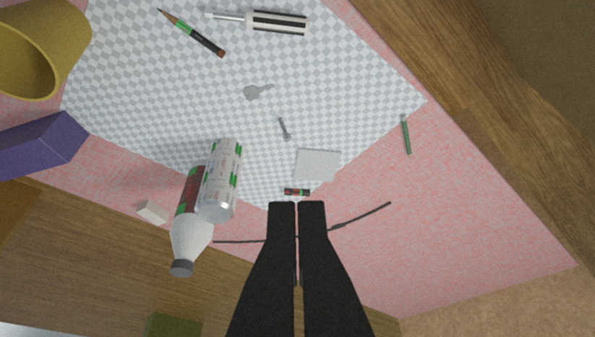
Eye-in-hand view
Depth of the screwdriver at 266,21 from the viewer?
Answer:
332 mm.
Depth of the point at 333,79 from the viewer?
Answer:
408 mm.
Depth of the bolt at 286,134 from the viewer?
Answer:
464 mm.
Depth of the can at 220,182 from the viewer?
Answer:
407 mm.
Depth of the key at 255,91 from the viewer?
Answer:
415 mm.
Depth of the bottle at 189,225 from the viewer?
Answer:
417 mm.
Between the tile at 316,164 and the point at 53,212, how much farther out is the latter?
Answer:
1339 mm.
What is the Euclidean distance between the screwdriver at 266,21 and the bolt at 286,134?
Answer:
174 mm.
